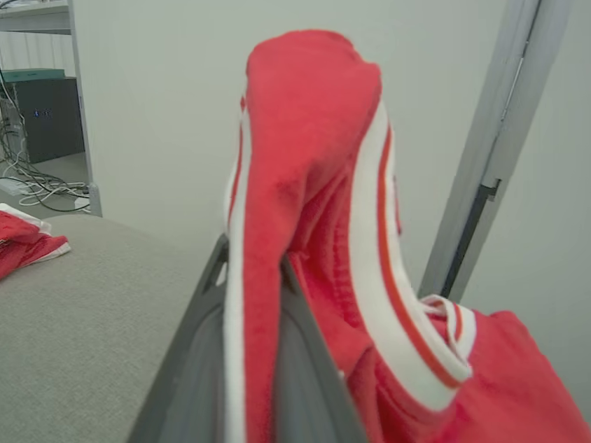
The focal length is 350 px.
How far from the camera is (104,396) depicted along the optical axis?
257 millimetres

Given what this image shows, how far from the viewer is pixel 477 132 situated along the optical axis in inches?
19.98

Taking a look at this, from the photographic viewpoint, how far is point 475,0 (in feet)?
1.507

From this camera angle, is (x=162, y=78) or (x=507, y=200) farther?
(x=162, y=78)

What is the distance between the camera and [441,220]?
1.867ft

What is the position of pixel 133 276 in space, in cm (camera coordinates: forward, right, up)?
(41.6, -20.8, -7.1)

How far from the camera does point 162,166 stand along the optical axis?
0.838 meters

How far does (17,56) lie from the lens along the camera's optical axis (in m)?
2.003

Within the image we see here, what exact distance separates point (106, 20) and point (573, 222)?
1.001 m

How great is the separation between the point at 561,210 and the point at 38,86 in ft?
7.050

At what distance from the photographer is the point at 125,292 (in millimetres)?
382

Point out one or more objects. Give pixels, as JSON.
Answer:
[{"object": "garment", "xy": [310, 185]}]

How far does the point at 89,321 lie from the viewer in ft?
1.081

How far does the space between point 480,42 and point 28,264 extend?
0.659m

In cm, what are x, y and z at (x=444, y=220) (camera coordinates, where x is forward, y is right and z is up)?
(56.7, 23.1, 0.2)

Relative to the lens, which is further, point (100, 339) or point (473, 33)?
point (473, 33)

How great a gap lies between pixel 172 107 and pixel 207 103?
0.108 metres

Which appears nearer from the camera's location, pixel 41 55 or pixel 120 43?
pixel 120 43
